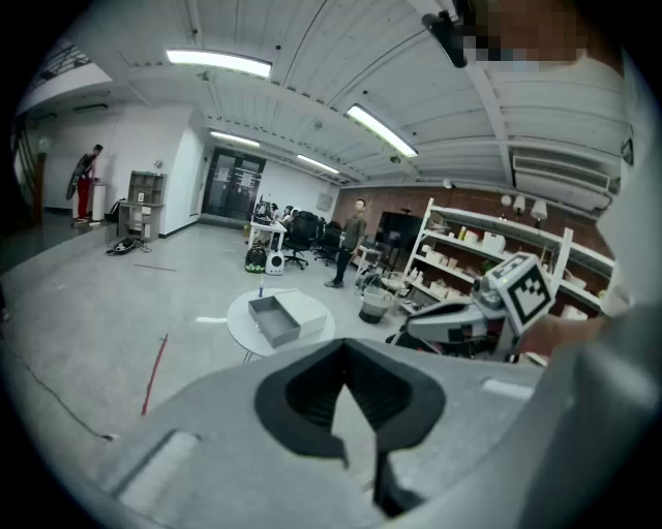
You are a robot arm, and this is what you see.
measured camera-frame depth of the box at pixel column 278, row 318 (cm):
66
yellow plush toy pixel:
not visible
